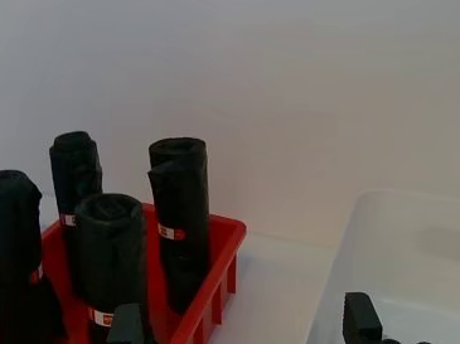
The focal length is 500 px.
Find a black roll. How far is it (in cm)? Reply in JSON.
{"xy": [178, 174], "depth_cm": 39.6}
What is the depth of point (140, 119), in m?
0.584
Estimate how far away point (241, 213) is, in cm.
58.9
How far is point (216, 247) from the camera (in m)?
0.482
